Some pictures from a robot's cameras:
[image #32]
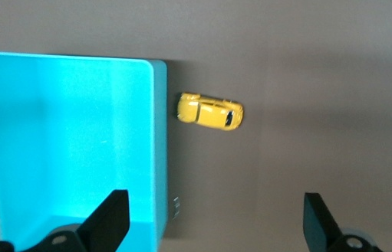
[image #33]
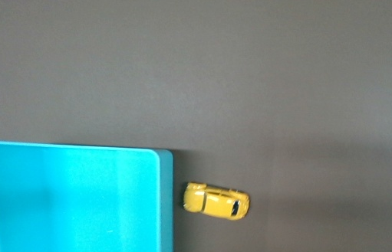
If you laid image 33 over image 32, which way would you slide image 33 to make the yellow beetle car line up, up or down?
Up
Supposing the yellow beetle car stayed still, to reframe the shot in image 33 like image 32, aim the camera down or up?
Down
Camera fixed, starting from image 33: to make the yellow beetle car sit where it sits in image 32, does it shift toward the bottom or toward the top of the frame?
Toward the top
